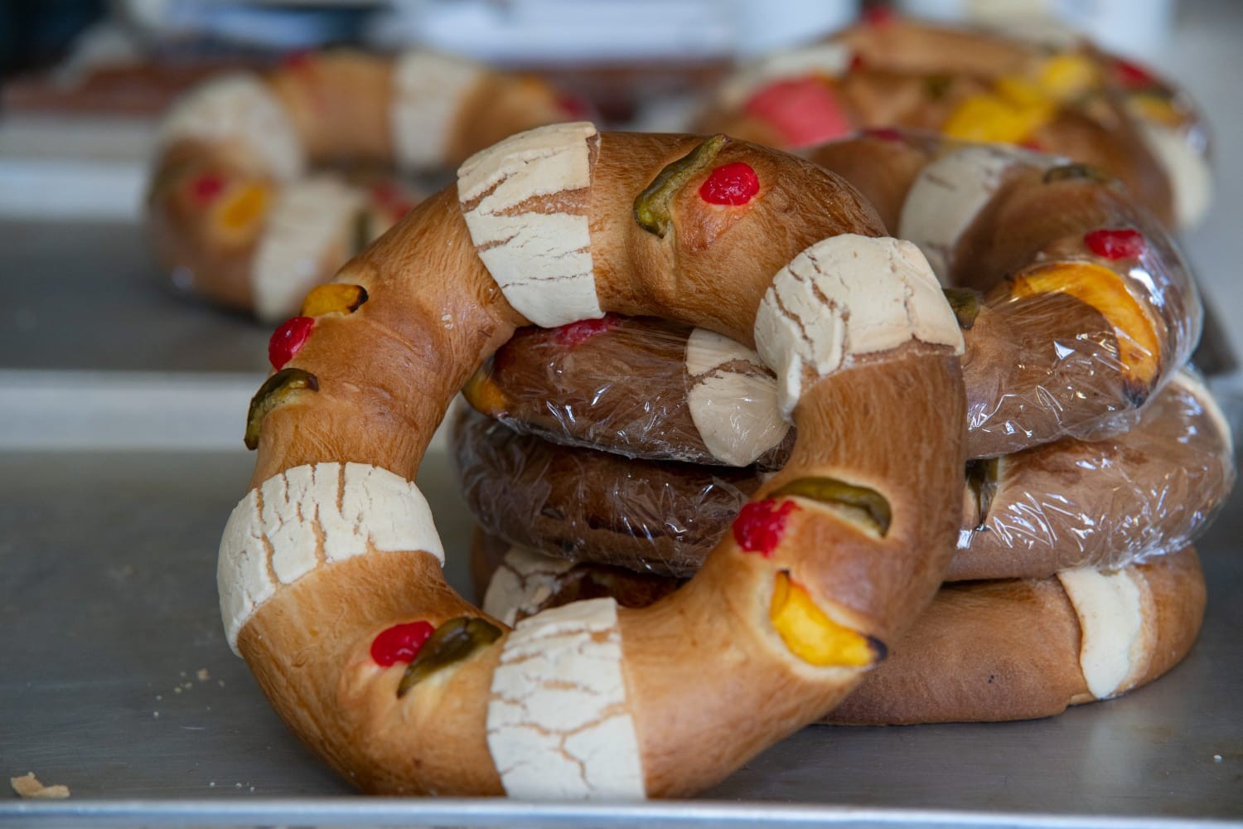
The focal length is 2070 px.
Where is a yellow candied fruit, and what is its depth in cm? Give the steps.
Position in the image: (1108, 306)
Opposite edges: (1041, 265), (1160, 357)
Apparent size = √((1160 − 1041)² + (357 − 265)²) = 150 px
Actual size ≈ 5.2 cm
Depth = focal length × actual size ÷ apparent size = 2070 × 5.2 ÷ 150 = 71.8 cm
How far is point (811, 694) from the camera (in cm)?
60.9
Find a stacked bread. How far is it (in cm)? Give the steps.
Position in the image: (1037, 443)
Opposite edges: (459, 473), (1223, 424)
Apparent size = √((1223 − 459)² + (473 − 424)²) = 766 px
Actual size ≈ 26.5 cm
Depth = focal length × actual size ÷ apparent size = 2070 × 26.5 ÷ 766 = 71.6 cm
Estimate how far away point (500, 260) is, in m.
0.694
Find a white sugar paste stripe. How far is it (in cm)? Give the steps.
Position in the image: (313, 530)
Opposite edges: (216, 570), (418, 488)
Apparent size = √((418 − 216)² + (570 − 488)²) = 218 px
Actual size ≈ 6.9 cm
Depth = focal length × actual size ÷ apparent size = 2070 × 6.9 ÷ 218 = 65.5 cm
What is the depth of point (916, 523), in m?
0.610
